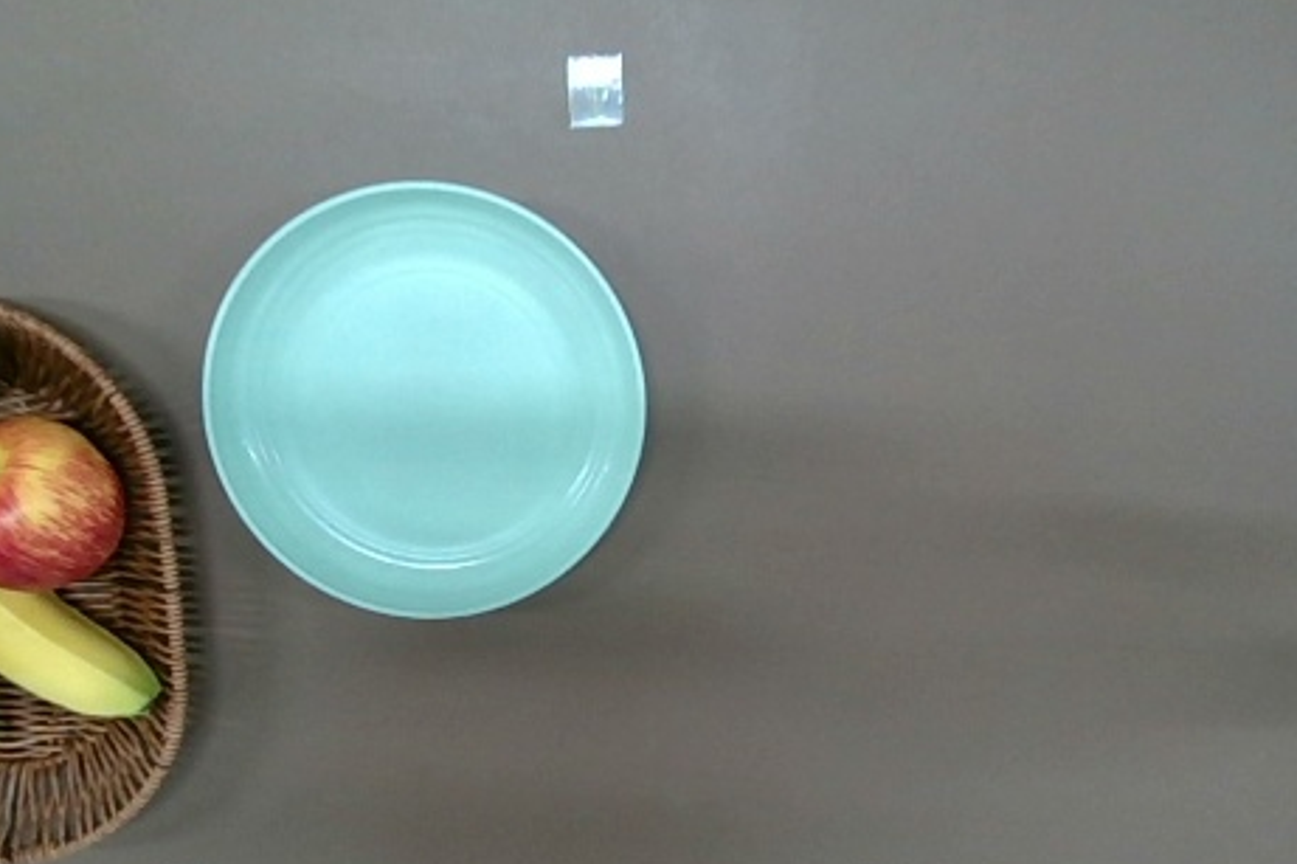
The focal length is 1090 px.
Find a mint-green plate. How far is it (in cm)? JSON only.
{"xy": [426, 403], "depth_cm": 50.7}
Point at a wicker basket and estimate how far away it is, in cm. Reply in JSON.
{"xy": [57, 780], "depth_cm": 53.6}
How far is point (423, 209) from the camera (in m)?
0.478
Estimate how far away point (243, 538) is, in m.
0.527
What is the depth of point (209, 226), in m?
0.493
